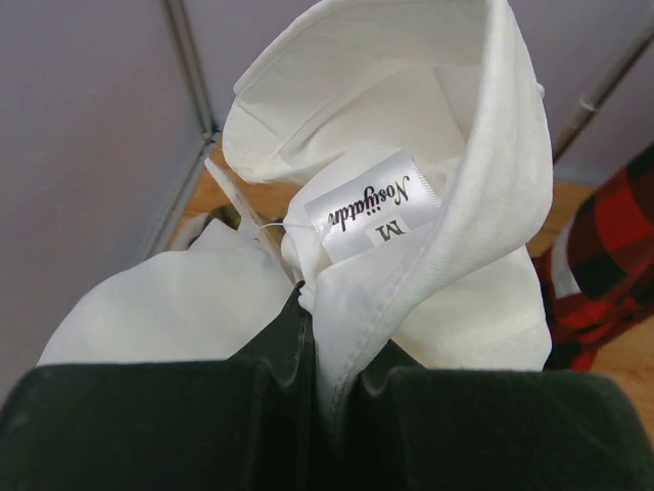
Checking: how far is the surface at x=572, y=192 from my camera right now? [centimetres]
Roughly 70.1 centimetres
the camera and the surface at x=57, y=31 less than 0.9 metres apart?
Yep
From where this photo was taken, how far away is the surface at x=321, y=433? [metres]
Roughly 0.082 metres
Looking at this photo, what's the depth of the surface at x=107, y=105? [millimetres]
Roughly 505 millimetres
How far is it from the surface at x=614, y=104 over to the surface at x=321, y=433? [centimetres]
Roughly 73.2 centimetres
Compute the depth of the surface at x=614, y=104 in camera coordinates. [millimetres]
Roughly 609 millimetres
